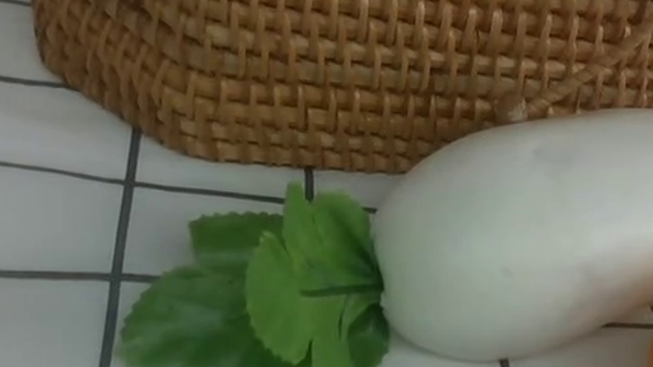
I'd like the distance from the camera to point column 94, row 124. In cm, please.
33.9

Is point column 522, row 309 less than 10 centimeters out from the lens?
no

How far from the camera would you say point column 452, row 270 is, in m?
0.270

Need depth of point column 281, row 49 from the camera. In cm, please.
31.7

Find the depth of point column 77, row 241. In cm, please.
30.0

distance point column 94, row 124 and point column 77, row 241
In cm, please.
5.0

